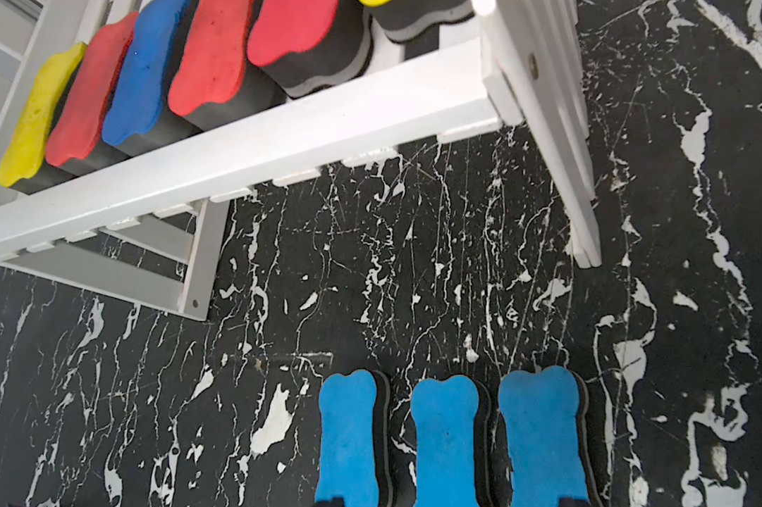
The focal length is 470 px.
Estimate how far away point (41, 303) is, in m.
0.47
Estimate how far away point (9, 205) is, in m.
0.23
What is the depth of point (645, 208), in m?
0.24
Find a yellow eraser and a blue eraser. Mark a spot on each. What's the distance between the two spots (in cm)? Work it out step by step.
Yellow eraser: pixel (22, 160), depth ≈ 21.4 cm
Blue eraser: pixel (544, 401), depth ≈ 21.3 cm
Difference in the image plane ≈ 25.7 cm
Depth difference = 21.4 − 21.3 = 0.1 cm
Total distance = √(difference in the image plane² + depth difference²) = √(25.7² + 0.1²) = 25.7 cm
